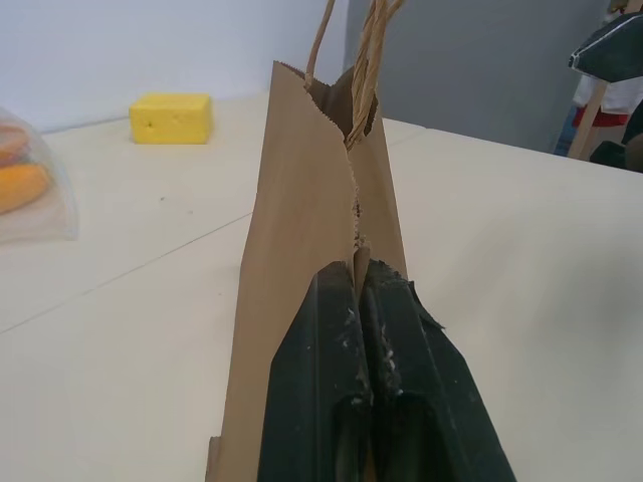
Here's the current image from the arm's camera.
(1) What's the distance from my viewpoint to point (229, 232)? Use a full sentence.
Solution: The distance from the camera to point (229, 232) is 34.4 cm.
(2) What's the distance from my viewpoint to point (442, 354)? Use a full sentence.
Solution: The distance from the camera to point (442, 354) is 6.5 cm.
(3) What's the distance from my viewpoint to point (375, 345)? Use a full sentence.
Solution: The distance from the camera to point (375, 345) is 6.5 cm.
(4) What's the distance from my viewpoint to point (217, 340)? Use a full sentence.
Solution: The distance from the camera to point (217, 340) is 23.9 cm.
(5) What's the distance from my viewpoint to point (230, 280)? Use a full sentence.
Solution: The distance from the camera to point (230, 280) is 28.8 cm.
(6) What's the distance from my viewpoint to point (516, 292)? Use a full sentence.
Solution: The distance from the camera to point (516, 292) is 29.1 cm.
